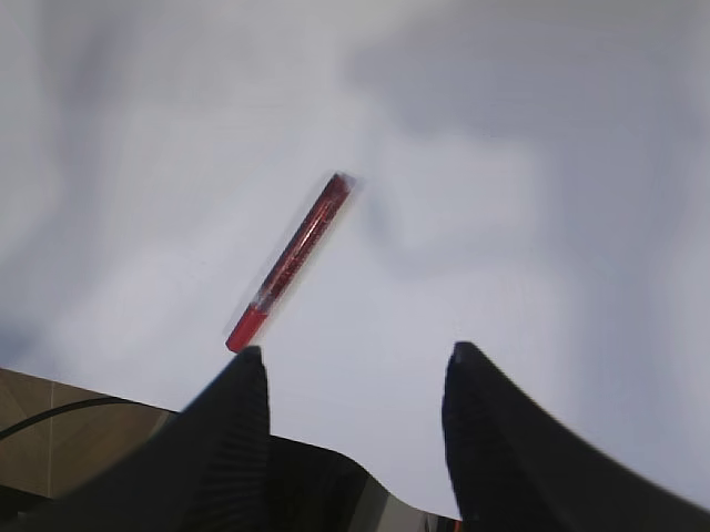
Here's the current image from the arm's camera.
(1) Camera distance of the red stick seen at [291, 261]? Answer in a sentence.
Solution: I'd say 32.9 centimeters.
(2) Which has the lower depth value, the point at [524, 498] or the point at [133, 112]? Answer in a sentence.
Solution: The point at [524, 498] sits closer.
(3) How much distance separates the camera from the point at [297, 295]? Tell me briefly.
Solution: Somewhere near 34.4 centimeters.
(4) depth from camera for the point at [472, 512]
Answer in a sentence.
Solution: That's 10.0 centimeters.
(5) From where the camera sits, does the point at [672, 263] lie nearer than the point at [199, 473]? (Y/N)
Solution: N
(6) In this picture, how far from the camera is the point at [312, 132]? Tell me briefly.
Solution: Maybe 32.7 centimeters.
(7) Based on this photo, what's the distance between the red stick seen at [291, 261] and the point at [199, 473]? Answer in a sentence.
Solution: My estimate is 25.8 centimeters.
(8) I'd like to know the distance between the point at [672, 263] and the point at [133, 112]. Tell me briefly.
Solution: Straight line: 33.0 centimeters.
